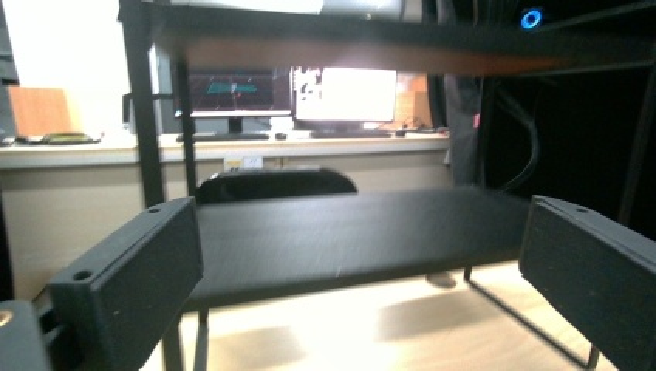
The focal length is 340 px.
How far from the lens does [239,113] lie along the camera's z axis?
179.9cm

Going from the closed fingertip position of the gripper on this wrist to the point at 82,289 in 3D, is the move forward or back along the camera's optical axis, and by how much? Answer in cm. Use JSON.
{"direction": "back", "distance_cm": 5.9}

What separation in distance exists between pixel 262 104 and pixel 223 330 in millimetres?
1555

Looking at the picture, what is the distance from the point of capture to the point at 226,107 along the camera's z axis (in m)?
1.78

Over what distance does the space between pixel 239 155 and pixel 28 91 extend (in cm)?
291.5

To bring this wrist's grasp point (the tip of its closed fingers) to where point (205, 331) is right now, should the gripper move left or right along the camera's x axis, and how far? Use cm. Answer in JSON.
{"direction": "left", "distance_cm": 16.1}

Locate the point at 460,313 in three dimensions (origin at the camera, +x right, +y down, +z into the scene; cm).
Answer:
(18.1, 17.3, 45.6)

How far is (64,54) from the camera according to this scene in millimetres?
3093

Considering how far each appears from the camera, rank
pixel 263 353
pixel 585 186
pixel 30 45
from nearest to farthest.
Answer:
pixel 263 353, pixel 585 186, pixel 30 45

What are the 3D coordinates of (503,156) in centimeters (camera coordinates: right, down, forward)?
(81.2, -13.5, 154.5)

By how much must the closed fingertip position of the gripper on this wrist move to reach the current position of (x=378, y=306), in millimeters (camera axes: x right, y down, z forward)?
(62, 162, 358)

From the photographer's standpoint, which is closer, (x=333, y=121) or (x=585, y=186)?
(x=585, y=186)

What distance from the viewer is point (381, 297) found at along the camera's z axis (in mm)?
495

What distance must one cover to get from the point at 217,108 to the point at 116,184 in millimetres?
637

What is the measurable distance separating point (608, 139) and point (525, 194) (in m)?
0.43

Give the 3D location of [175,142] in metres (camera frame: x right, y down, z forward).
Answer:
(-0.683, -0.194, 1.508)

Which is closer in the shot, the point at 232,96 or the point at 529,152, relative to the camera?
the point at 529,152

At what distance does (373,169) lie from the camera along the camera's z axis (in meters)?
1.70

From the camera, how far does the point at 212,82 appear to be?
1.73 m

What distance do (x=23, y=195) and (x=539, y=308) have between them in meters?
1.64

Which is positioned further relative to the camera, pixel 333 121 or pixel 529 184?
pixel 333 121

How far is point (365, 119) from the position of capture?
6.596 ft

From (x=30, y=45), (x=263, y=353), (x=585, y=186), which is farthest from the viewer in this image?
(x=30, y=45)

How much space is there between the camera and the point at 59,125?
317.0cm

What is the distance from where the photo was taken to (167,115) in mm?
2191

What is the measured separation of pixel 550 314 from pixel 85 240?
5.152ft

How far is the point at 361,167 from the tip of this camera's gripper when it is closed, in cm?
157.7
